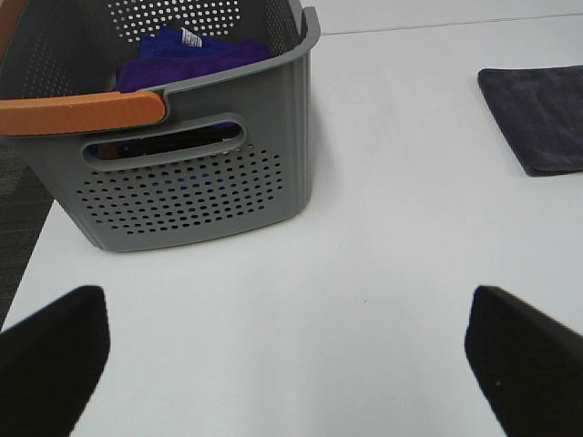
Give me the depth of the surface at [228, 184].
0.382 m

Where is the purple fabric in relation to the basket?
The purple fabric is in the basket.

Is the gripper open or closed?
Open

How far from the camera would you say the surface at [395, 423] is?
0.325 m

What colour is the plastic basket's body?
Grey

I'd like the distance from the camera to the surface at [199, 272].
0.420 m

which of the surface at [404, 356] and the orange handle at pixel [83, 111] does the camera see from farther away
The surface at [404, 356]

